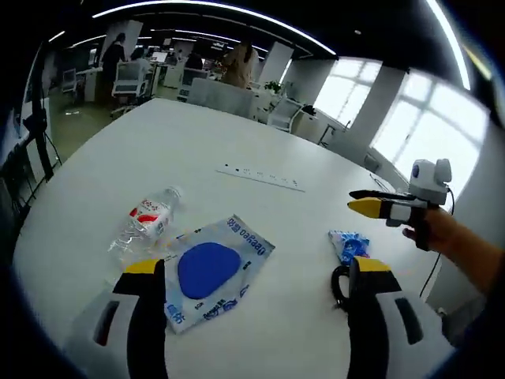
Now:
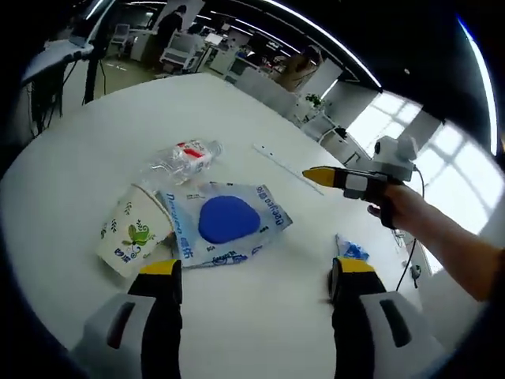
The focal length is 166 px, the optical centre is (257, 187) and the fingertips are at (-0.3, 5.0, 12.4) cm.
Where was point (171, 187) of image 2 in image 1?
[143, 255]
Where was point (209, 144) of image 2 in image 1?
[163, 196]
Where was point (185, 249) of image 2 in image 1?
[175, 315]
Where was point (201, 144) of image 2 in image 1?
[153, 202]
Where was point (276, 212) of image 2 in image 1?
[254, 242]
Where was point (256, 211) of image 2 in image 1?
[233, 249]
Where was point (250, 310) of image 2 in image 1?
[255, 347]
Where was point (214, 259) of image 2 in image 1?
[205, 315]
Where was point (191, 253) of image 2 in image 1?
[182, 317]
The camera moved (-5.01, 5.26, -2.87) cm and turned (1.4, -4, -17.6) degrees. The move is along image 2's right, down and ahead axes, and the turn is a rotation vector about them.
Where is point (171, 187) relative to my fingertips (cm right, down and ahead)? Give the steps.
In image 1: (143, 255)
Lens distortion: too large to triangulate
Depth ≈ 21.4 cm
Right of the camera ≈ -12.2 cm
Down from the camera ≈ -0.1 cm
Offset = (right, down, depth) − fingertips = (-12.2, -0.1, 21.4) − (-0.3, 5.0, 12.4) = (-11.9, -5.1, 9.0) cm
Between the fingers? no
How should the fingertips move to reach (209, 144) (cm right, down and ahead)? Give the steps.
In image 1: (163, 196)
Lens distortion: too large to triangulate
Depth ≈ 27.9 cm
Right of the camera ≈ -8.5 cm
Down from the camera ≈ -7.8 cm
Offset = (right, down, depth) − fingertips = (-8.5, -7.8, 27.9) − (-0.3, 5.0, 12.4) = (-8.2, -12.8, 15.5) cm
Between the fingers? no
